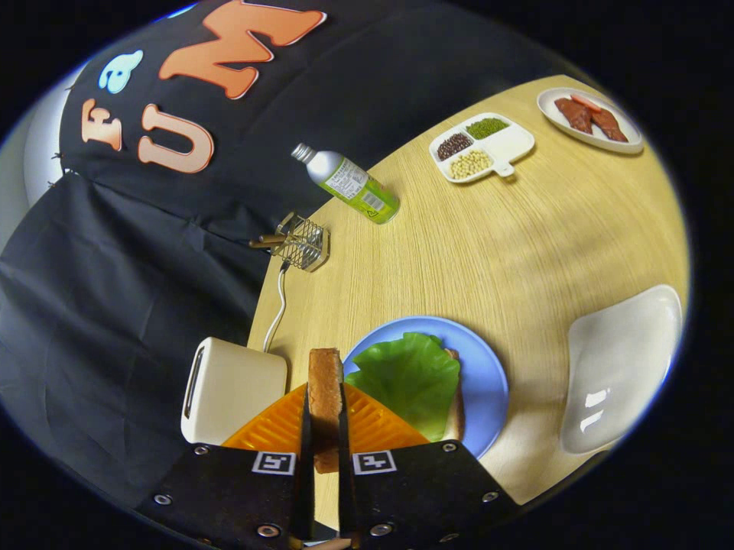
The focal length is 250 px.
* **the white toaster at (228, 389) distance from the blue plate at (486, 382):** 34 cm
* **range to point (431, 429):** 17 cm
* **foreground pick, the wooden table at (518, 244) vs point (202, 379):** the wooden table at (518, 244)
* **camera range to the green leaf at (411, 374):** 21 cm
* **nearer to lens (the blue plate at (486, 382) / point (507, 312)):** the blue plate at (486, 382)
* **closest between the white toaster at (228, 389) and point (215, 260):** the white toaster at (228, 389)
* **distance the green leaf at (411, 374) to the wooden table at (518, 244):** 18 cm
